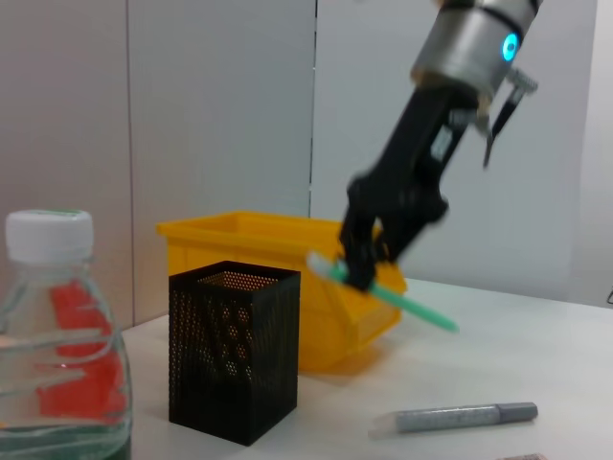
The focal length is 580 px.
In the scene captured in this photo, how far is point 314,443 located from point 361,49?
2.095 ft

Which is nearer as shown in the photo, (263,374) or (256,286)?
(263,374)

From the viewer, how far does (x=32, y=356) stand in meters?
0.223

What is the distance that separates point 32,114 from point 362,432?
374 millimetres

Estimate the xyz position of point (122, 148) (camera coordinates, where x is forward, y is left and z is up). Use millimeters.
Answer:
(592, 179, 85)

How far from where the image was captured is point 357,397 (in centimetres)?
48.2

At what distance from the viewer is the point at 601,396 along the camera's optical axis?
50.0 centimetres

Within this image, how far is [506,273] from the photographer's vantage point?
0.849 m

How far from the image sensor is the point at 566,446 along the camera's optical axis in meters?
0.416

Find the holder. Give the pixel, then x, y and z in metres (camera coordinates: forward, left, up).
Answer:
(232,350), at (0.397, 0.046, -0.080)

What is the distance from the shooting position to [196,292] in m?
0.402

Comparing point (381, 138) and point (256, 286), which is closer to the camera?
point (256, 286)

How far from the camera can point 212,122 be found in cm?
71.4

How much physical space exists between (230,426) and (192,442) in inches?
1.08

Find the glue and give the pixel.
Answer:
[393,300]

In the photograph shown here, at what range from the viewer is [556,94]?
0.783m

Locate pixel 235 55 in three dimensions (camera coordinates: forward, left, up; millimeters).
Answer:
(739, 82, 223)

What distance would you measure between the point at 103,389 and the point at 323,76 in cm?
75.4

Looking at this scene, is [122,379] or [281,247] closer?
[122,379]
